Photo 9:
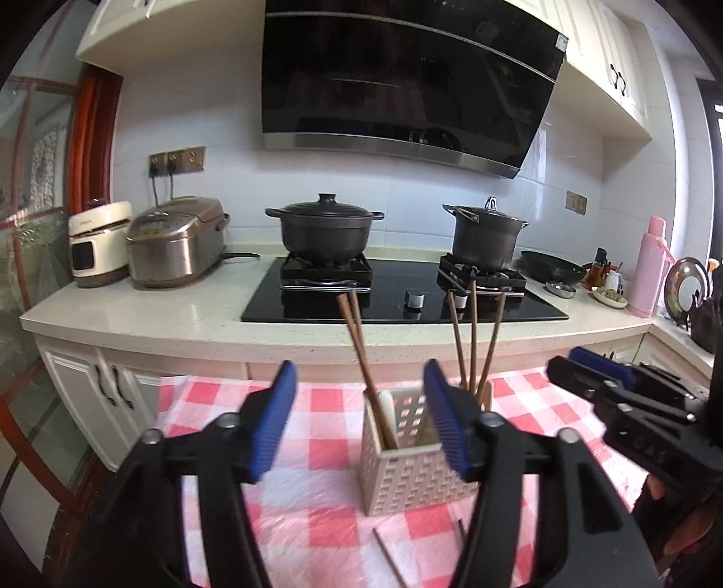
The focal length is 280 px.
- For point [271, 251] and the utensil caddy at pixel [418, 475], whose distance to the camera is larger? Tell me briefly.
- Point [271, 251], by depth.
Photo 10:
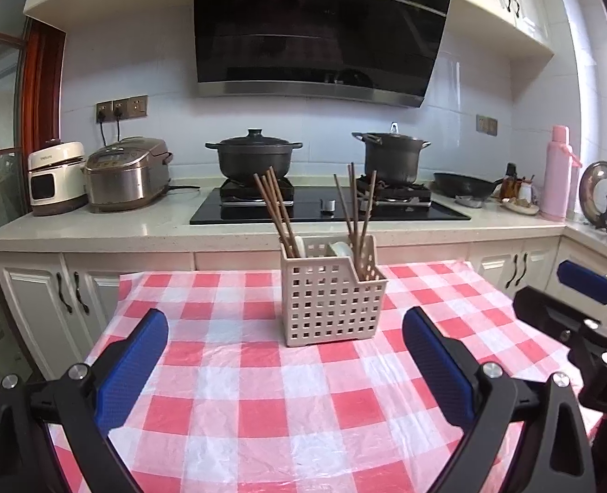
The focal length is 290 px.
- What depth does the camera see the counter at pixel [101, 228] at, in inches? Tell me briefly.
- Approximately 23.7 inches.
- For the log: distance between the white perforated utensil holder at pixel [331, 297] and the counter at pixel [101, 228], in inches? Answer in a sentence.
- I'd say 23.8 inches.
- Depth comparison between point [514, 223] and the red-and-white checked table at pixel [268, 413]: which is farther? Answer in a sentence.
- Point [514, 223] is further.
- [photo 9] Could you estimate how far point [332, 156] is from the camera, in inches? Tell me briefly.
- Somewhere near 34.1 inches.
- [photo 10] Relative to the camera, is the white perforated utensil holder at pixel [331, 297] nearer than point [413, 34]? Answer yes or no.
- yes
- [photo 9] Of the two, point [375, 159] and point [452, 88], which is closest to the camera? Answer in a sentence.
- Point [452, 88] is the nearer one.
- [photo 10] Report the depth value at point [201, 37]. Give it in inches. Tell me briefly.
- 28.4 inches.
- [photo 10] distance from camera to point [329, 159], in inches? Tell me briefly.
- 45.8 inches or so.
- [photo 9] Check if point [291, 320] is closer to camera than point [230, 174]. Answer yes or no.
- yes
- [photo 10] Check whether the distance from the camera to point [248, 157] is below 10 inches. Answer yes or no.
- no
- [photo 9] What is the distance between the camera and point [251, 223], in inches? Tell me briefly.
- Approximately 36.1 inches.
